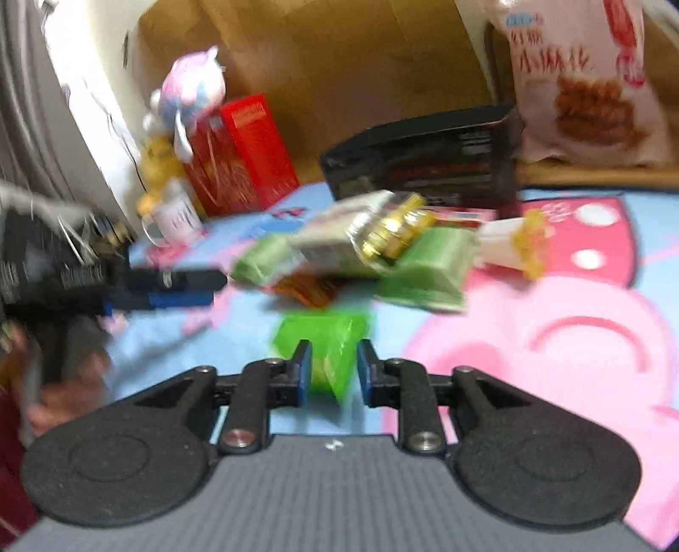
Check if the spot at pixel (462, 399) is closer to camera than the spot at pixel (338, 278).
Answer:
Yes
Depth of the spot at pixel (295, 95) from the viewer, in inches?
Answer:
19.5 inches
what is distance between the spot at pixel (338, 278) and the spot at pixel (368, 284)
In inches, please.
Answer:
1.1 inches
Give me the direct distance from the spot at pixel (295, 95) to the spot at pixel (378, 97). In inches, please.
Answer:
6.0 inches
Give me the depth of the spot at pixel (514, 273). In inches, please.
Answer:
7.7 inches
For this image, determine the depth of the spot at pixel (520, 436). In inches, please.
Answer:
2.0 inches
What's the spatial distance between the spot at pixel (520, 436) and the spot at pixel (514, 273), in inches?
Answer:
6.8 inches
